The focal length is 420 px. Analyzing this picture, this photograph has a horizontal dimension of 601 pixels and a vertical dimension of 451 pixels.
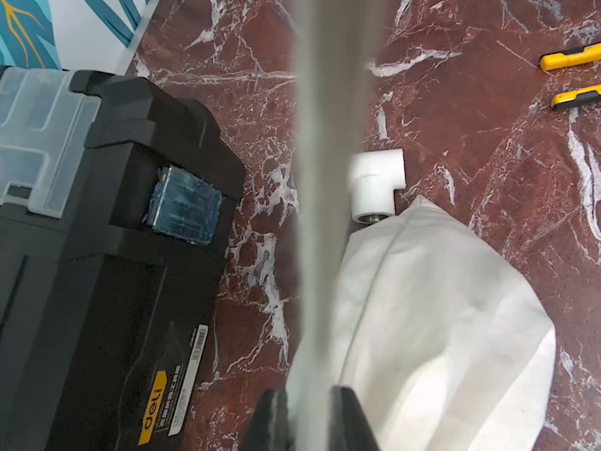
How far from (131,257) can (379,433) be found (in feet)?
0.598

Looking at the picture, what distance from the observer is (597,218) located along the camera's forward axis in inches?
13.33

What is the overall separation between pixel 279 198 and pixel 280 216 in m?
0.018

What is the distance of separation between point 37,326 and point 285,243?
21.4 cm

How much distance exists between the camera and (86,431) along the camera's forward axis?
0.931 ft

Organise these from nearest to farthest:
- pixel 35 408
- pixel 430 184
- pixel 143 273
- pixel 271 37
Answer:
pixel 35 408
pixel 143 273
pixel 430 184
pixel 271 37

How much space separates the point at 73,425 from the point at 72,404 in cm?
1.3

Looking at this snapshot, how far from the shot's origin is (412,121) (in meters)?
0.399

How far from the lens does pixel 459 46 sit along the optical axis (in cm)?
39.8

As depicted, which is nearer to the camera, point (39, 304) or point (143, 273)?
point (39, 304)

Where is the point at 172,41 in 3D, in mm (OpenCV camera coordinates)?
(-165, -222, 511)

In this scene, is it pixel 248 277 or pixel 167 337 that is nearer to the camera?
pixel 167 337

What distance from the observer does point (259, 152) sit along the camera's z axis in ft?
1.453

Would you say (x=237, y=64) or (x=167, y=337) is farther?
(x=237, y=64)

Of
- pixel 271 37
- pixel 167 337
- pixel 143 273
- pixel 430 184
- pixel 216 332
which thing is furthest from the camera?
pixel 271 37

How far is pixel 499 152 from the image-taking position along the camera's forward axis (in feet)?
1.213

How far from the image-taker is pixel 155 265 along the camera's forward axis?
314mm

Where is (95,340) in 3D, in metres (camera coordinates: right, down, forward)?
(-0.130, 0.067, 0.278)

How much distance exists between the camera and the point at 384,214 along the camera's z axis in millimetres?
367

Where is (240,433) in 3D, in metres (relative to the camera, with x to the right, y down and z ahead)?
(-0.053, 0.170, 0.396)

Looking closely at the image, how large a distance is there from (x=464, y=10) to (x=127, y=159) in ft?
1.157

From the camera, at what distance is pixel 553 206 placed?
13.76 inches

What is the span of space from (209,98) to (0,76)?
207mm
